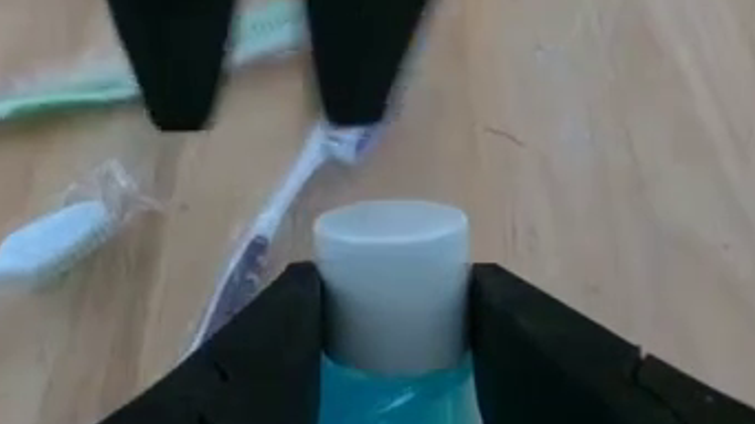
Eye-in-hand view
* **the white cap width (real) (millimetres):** 19
